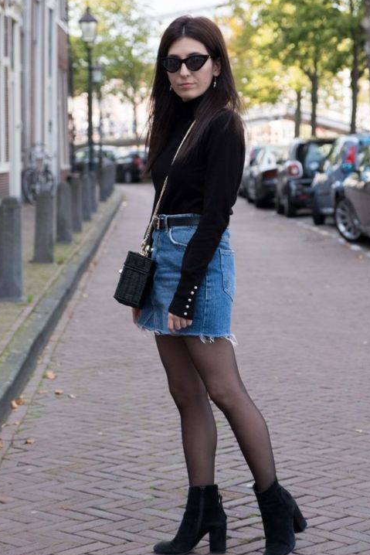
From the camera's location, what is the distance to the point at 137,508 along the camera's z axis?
16.4 ft

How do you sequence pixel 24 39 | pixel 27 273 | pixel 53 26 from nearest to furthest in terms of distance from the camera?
1. pixel 27 273
2. pixel 24 39
3. pixel 53 26

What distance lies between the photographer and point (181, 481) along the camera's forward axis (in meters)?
5.37

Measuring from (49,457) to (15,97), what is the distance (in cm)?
2118

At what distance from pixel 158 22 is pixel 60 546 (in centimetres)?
7236

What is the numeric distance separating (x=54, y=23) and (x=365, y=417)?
95.3ft

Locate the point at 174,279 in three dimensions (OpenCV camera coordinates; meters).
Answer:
(-0.04, 0.01, 4.22)

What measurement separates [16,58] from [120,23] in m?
48.3

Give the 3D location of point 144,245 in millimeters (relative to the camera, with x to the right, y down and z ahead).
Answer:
(-135, -108, 4346)

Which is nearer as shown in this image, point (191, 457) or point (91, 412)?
point (191, 457)

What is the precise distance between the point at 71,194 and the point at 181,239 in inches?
554

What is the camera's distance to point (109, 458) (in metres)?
5.84

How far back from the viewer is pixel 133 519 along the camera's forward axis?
15.9 ft

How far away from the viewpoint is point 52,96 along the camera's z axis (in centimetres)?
3372

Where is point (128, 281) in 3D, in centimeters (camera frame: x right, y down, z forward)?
(-19, 1, 429)

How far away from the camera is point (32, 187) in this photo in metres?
27.9

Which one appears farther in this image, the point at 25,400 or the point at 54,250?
the point at 54,250

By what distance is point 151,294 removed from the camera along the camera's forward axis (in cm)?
431

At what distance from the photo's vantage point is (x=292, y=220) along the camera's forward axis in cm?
2510

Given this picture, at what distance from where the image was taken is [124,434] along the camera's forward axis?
20.8ft

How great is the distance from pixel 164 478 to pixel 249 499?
474 mm

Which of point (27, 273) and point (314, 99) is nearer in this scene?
point (27, 273)

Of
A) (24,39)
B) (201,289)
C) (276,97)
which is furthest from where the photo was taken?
(276,97)
